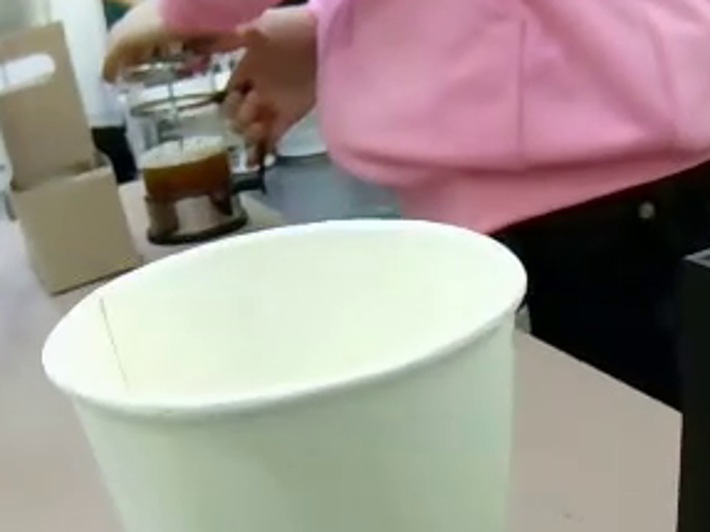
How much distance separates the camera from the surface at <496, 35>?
About 0.54 m
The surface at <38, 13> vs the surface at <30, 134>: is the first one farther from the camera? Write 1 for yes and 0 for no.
1
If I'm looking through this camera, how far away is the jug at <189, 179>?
About 0.82 m
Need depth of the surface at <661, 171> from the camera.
About 0.53 m
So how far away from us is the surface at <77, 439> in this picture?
About 0.47 m
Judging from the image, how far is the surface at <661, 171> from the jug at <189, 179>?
About 0.44 m
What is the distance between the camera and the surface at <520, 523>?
About 0.35 m
